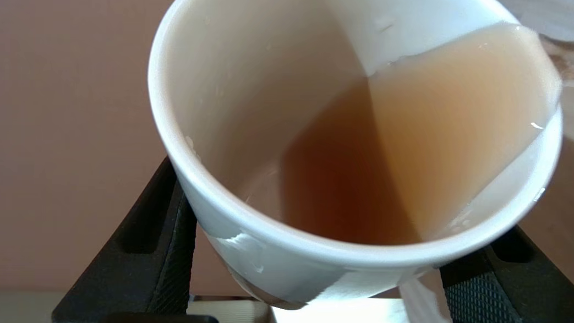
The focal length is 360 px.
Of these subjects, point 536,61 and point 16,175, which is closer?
point 536,61

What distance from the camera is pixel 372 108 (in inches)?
5.43

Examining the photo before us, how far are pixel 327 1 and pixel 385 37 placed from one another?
2.3 centimetres

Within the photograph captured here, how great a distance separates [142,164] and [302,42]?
277 mm

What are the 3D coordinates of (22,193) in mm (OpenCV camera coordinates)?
(-244, 29, 326)

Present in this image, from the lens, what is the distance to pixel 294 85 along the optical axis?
0.446ft

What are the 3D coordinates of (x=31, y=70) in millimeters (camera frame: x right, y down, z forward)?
(-203, -72, 282)

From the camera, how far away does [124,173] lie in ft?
1.149

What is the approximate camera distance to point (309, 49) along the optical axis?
4.94 inches

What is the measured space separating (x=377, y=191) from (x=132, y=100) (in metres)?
0.256

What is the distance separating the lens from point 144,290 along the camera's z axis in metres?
0.070

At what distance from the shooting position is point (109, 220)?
0.371 metres

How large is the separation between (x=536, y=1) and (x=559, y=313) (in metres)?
0.247

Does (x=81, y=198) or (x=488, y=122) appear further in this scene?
(x=81, y=198)

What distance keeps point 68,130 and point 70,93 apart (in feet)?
0.114

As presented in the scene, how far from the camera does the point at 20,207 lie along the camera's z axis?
333 millimetres

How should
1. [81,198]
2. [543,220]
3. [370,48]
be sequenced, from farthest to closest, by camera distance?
[81,198], [543,220], [370,48]

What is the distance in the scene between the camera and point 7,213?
0.332 m

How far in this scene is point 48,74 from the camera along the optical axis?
28.8cm

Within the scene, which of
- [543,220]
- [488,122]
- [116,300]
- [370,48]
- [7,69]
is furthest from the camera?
[7,69]

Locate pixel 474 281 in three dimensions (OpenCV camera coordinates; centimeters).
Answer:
(4.4, 2.8, 8.4)

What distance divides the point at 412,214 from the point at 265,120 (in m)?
0.065

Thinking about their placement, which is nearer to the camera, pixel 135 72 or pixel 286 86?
pixel 286 86
